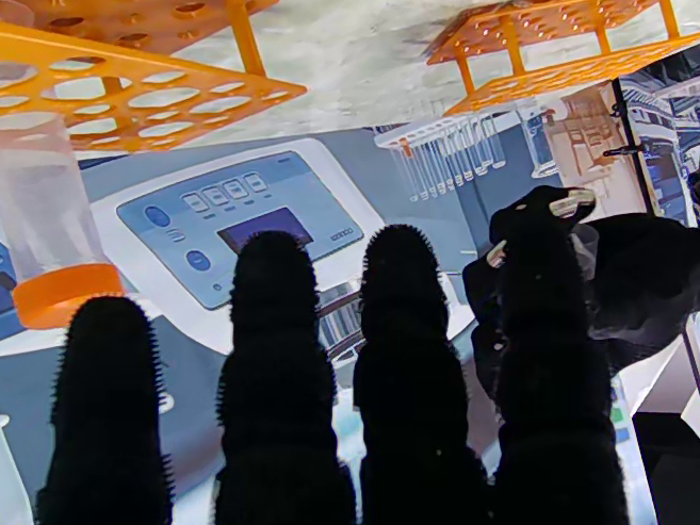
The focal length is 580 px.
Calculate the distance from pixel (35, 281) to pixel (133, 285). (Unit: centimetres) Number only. 49.0
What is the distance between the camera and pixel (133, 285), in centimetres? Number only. 68.4
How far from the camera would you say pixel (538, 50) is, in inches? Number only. 23.2
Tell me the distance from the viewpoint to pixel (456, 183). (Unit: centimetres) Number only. 121.3
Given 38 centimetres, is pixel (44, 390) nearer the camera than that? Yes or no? No.
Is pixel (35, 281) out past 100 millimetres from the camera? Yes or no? Yes.
